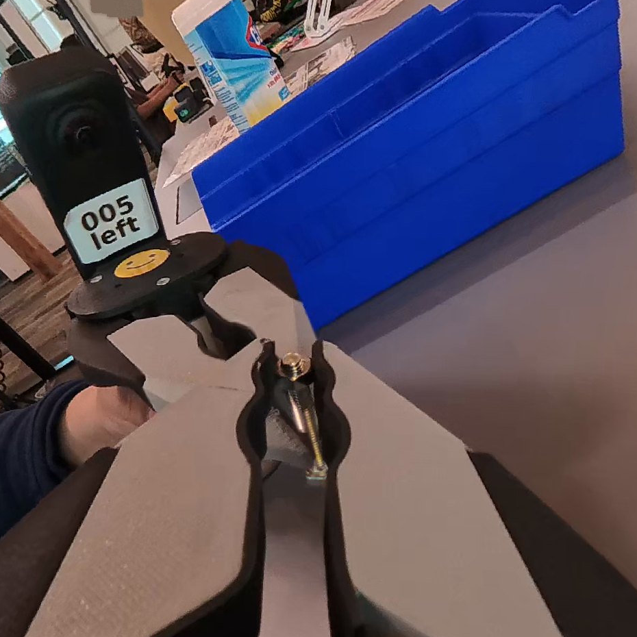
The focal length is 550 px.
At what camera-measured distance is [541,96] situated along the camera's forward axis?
0.343m

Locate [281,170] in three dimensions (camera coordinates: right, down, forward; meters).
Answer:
(-0.035, -0.130, 0.534)

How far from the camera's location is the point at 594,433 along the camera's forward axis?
22.3cm

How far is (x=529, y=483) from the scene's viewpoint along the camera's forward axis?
0.720ft

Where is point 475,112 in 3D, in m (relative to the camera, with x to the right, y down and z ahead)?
(0.088, -0.112, 0.338)

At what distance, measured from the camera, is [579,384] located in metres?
0.247

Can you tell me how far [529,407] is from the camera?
250 mm

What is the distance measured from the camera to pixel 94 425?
30.1 cm

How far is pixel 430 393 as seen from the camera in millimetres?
290

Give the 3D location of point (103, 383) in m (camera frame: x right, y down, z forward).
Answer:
(-0.078, 0.025, 0.195)

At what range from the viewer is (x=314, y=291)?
378mm

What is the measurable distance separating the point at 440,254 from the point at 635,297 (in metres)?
0.137

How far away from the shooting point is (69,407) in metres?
0.316
